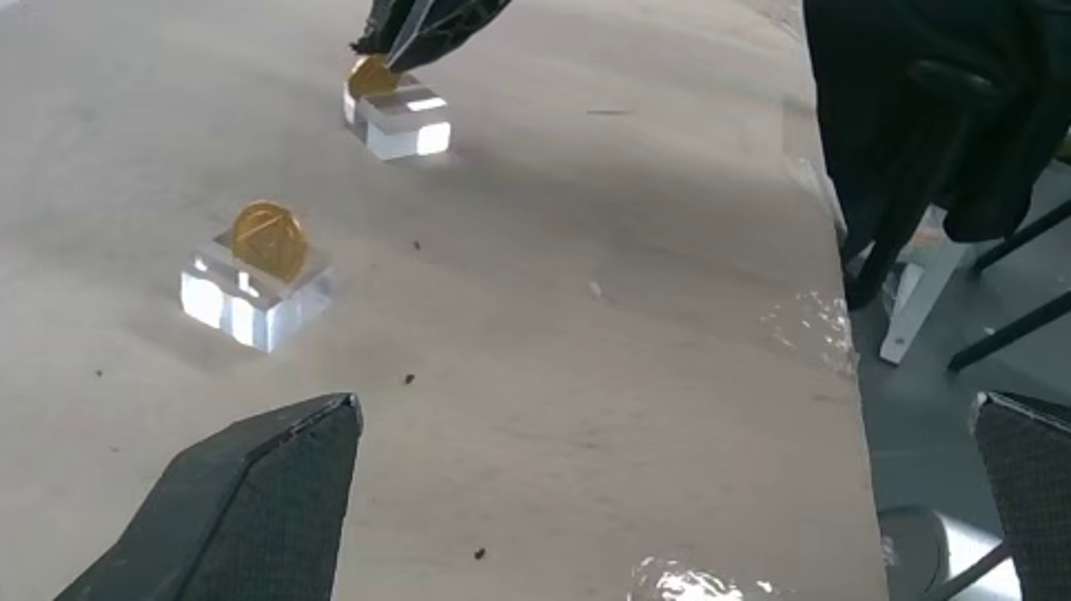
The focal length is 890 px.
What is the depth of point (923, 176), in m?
1.009
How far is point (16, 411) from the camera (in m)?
0.192
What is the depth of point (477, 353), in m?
0.242
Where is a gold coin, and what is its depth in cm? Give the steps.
Position in the image: (269, 242)
Edge pixels: (235, 221), (305, 255)
Apparent size = √((305 − 235)² + (255 − 221)²) = 78 px
True size ≈ 2.0 cm
Distance from the camera = focal length × true size / apparent size = 890 × 2.0 / 78 = 22.8 cm
